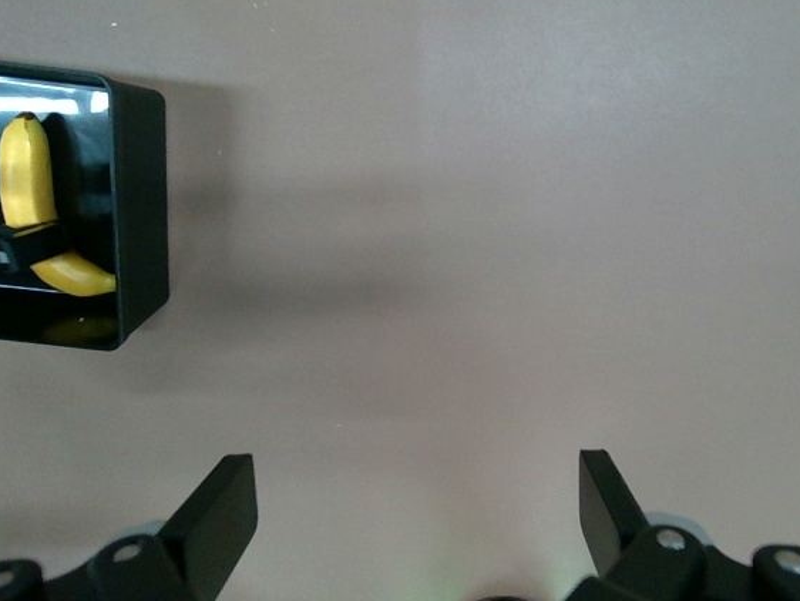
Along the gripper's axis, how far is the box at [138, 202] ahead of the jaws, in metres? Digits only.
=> 0.345
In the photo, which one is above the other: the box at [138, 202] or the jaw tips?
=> the box at [138, 202]
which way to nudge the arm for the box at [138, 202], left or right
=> left
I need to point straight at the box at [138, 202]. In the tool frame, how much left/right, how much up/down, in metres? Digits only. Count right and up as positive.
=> -0.272, 0.074
